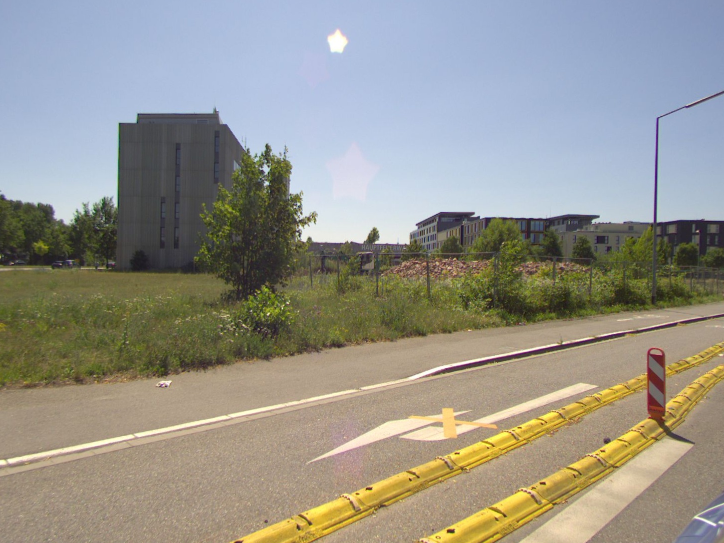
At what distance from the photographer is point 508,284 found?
56.4 feet

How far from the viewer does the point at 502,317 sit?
1401cm

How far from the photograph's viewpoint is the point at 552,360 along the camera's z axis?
29.2ft

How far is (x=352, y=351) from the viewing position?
29.0 ft

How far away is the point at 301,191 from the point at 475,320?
7.37 m

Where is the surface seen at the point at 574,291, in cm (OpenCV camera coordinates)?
(741, 67, 1828)

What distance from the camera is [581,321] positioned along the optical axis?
15582mm

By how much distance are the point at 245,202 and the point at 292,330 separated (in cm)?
735

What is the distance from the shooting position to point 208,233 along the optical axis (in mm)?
16639

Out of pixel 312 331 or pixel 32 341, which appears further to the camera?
pixel 312 331

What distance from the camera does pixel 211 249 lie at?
640 inches

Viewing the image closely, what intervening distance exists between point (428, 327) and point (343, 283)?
44.0 ft

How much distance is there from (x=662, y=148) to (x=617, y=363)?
18.7 metres

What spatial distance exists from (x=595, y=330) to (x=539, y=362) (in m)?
5.42

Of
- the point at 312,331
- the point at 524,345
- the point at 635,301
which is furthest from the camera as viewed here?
the point at 635,301

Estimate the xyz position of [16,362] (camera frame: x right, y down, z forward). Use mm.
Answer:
(-4534, 1154, 6088)

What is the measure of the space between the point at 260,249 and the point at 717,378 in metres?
13.1

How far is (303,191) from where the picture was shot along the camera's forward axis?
16942mm

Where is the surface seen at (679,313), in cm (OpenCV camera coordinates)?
(1198, 153, 2018)

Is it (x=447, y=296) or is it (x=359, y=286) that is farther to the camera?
(x=359, y=286)

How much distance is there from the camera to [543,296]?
16772 mm

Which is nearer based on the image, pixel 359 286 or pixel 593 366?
pixel 593 366

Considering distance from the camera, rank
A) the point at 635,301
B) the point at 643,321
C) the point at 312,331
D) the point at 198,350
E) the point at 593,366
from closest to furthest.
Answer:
1. the point at 198,350
2. the point at 593,366
3. the point at 312,331
4. the point at 643,321
5. the point at 635,301
